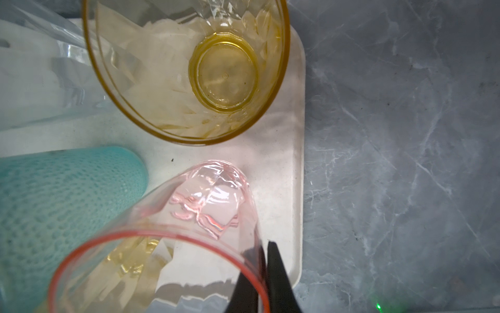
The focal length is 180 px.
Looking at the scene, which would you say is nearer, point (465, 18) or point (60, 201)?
point (60, 201)

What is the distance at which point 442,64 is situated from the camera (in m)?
0.167

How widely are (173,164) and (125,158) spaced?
0.040 metres

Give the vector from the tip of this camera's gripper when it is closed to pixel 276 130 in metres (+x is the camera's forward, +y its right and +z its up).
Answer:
(0.077, 0.016, 0.069)

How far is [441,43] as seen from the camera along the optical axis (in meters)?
0.163

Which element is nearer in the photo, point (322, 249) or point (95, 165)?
point (95, 165)

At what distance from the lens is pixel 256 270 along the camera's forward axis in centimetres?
7.2

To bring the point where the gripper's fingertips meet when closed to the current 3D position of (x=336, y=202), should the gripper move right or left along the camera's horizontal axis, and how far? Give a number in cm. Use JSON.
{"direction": "right", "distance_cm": 8.4}

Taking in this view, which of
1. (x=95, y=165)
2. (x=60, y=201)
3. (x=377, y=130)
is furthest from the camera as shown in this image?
(x=377, y=130)

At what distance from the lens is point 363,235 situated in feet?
0.673

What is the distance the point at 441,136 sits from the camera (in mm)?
183

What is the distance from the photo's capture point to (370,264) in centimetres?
21.4

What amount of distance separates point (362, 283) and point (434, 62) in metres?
0.243

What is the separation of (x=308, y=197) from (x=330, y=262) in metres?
0.085

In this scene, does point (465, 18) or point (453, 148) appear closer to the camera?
point (465, 18)

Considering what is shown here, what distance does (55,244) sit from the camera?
8.6 centimetres

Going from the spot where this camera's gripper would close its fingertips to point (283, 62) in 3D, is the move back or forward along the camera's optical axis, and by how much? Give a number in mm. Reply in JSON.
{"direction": "back", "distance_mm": 19}

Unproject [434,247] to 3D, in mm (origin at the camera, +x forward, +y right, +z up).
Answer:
(212, 209, -111)

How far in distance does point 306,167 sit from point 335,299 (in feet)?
0.569

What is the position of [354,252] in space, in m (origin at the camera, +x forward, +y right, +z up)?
(0.210, 0.110, -0.114)

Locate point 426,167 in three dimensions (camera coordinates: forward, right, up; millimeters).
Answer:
(190, 178, -17)

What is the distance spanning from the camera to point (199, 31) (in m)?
0.150

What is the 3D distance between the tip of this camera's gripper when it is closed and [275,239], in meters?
0.114

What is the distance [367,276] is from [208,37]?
11.98 inches

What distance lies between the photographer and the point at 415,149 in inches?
7.28

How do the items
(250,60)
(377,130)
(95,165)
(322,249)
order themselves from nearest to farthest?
(95,165), (250,60), (377,130), (322,249)

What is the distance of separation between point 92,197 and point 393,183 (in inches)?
10.42
